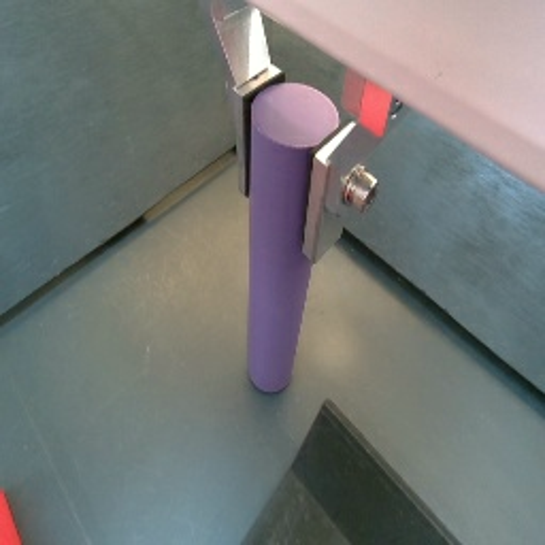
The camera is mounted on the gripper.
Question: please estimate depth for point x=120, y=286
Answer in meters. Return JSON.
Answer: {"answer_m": 0.270}

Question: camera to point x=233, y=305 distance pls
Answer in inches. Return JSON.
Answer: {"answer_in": 10.4}

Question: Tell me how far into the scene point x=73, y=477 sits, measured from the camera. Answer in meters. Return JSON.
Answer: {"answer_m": 0.200}

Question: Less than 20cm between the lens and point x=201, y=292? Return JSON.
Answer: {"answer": false}

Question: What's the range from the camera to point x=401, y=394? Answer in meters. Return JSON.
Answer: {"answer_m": 0.233}

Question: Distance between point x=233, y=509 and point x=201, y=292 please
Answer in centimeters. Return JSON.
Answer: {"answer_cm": 12.4}

